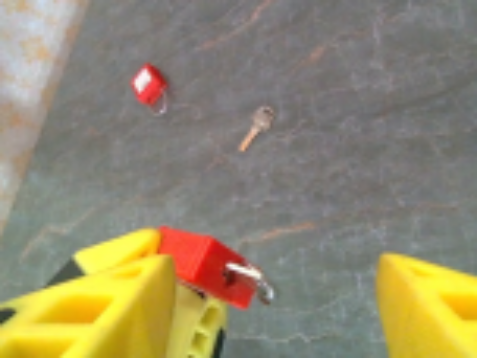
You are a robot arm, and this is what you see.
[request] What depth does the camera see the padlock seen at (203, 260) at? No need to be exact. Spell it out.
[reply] Six inches.
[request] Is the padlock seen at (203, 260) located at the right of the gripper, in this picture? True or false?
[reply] False.
